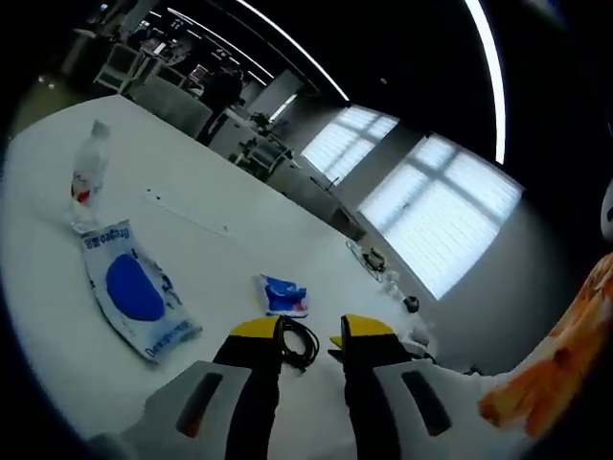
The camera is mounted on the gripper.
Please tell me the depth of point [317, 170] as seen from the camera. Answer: About 3948 millimeters from the camera.
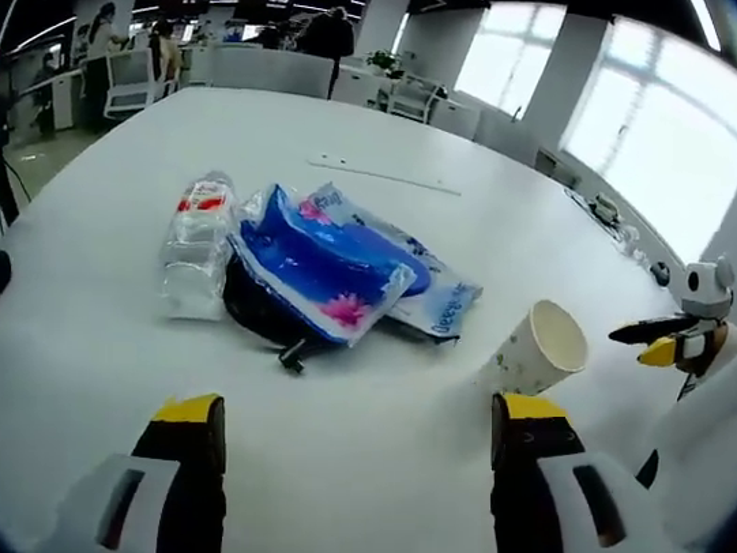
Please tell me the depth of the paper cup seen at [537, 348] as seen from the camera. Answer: About 164 millimeters from the camera.
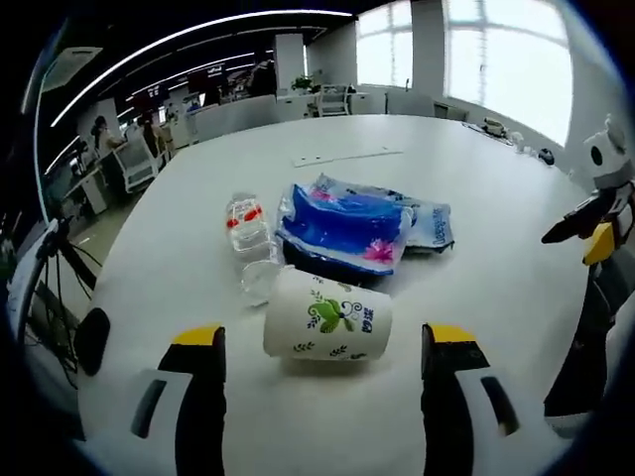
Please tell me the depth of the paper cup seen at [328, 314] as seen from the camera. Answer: About 127 millimeters from the camera.
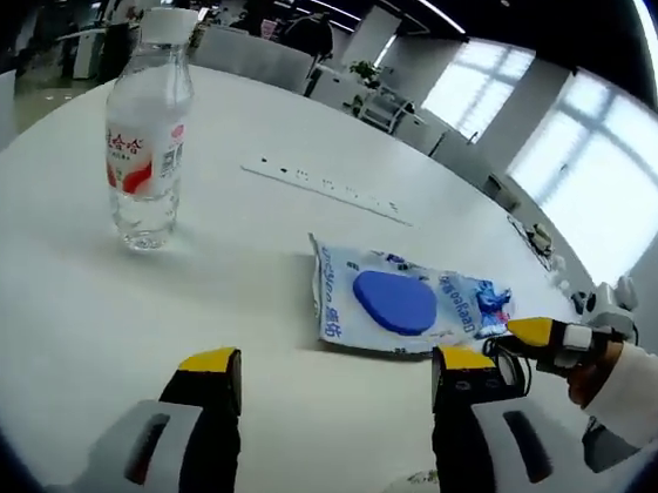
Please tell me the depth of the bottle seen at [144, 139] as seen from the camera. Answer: About 99 millimeters from the camera.
